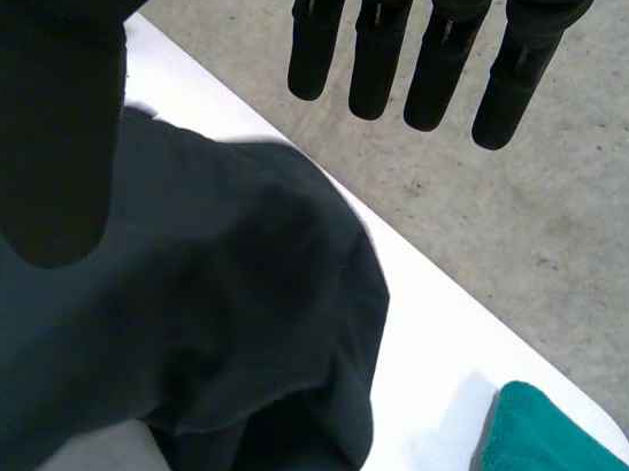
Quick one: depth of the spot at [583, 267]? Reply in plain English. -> Along the camera's viewing axis, the spot at [583, 267] is 60.6 cm out.
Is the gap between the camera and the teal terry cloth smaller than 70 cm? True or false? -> True.
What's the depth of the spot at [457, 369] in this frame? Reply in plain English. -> The estimated depth of the spot at [457, 369] from the camera is 49.3 cm.
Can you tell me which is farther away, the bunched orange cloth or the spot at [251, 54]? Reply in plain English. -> This image doesn't seem to have a bunched orange cloth in it.
